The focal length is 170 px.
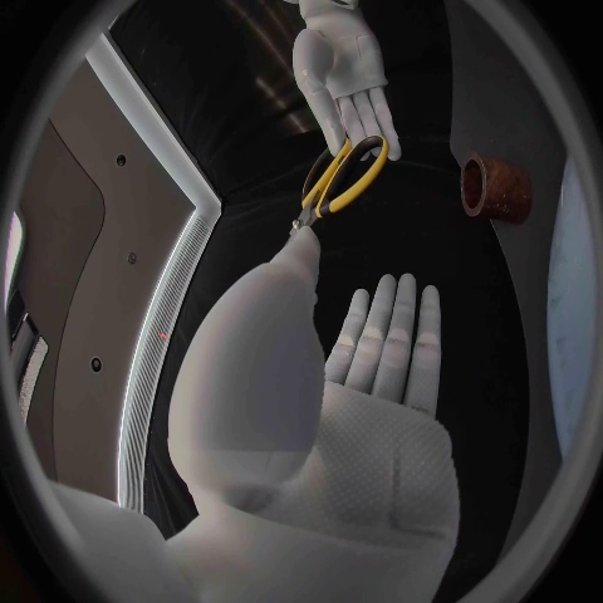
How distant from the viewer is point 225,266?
1.063 meters

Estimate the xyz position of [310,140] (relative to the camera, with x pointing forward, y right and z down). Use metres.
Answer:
(0.858, 0.050, -0.785)

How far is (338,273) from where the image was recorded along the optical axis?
68.6 centimetres

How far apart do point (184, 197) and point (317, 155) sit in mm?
1052

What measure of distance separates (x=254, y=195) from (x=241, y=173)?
17.5 cm

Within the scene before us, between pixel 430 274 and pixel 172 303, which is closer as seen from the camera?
pixel 430 274

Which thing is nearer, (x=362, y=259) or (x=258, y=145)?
(x=362, y=259)

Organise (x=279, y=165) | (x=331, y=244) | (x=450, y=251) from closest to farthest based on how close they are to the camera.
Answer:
(x=450, y=251) → (x=331, y=244) → (x=279, y=165)

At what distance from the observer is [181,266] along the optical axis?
3.722 feet

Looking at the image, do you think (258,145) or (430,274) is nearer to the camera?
(430,274)

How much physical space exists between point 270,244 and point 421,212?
0.781 meters

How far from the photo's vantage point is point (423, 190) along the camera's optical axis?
2.058 feet

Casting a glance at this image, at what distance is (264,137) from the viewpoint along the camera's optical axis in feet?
2.932

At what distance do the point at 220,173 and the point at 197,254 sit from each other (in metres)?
0.574

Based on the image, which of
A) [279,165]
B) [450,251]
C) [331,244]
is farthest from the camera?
[279,165]

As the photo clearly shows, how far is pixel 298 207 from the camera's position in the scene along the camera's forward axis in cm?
94.2

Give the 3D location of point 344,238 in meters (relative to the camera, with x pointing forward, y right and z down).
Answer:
(0.733, 0.189, -0.230)

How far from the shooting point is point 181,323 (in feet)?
3.525

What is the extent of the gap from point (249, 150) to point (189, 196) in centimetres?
59.3

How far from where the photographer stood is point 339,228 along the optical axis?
0.765 meters

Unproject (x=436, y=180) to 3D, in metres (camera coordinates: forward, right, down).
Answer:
(0.610, 0.665, -0.485)

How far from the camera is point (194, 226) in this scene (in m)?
1.194

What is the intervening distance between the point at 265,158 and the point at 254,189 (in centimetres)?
24.9
